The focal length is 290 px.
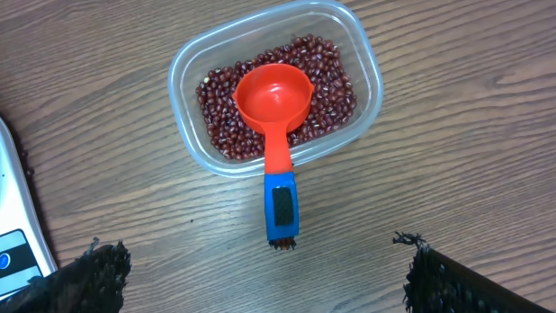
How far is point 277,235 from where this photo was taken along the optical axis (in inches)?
7.64

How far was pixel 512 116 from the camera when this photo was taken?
29.6cm

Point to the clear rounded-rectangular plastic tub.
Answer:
(375, 84)

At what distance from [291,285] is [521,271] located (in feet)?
0.741

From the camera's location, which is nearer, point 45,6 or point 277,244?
point 277,244

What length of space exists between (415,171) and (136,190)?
0.924ft

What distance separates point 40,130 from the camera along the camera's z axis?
295mm

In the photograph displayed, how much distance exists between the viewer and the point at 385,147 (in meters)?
0.295

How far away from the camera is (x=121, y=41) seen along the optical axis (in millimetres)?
299

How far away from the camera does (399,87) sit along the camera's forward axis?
0.297m

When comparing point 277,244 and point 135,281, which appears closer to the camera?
point 277,244

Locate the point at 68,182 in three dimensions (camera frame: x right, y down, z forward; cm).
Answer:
(-21.5, 2.6, 29.3)

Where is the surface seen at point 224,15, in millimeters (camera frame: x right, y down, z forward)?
(-56, -147, 300)

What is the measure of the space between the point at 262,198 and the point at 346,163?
9.2cm

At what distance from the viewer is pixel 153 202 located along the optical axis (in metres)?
0.292

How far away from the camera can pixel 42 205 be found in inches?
11.49

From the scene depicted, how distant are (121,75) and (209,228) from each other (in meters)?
0.183
